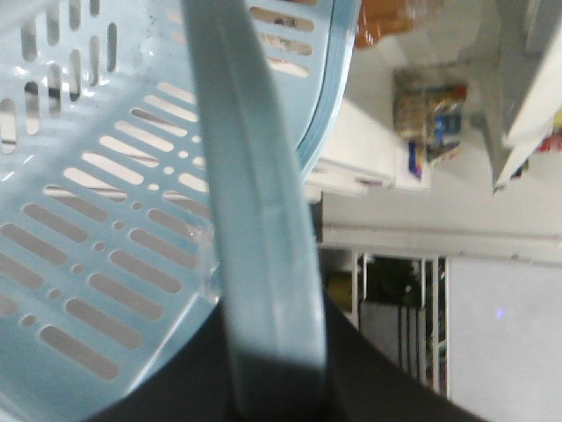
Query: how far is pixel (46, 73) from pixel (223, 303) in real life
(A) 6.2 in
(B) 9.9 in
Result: B
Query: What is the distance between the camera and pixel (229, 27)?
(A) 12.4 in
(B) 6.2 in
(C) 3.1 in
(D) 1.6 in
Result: C
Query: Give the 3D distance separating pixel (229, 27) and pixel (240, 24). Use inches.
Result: 0.1 in
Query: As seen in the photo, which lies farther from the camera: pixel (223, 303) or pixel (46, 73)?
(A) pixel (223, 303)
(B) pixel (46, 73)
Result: B
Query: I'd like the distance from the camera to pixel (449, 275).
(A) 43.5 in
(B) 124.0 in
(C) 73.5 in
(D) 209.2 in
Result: C
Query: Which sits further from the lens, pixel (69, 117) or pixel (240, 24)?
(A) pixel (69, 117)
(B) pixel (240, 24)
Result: A
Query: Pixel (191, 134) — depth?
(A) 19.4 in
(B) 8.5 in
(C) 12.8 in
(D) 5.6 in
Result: C
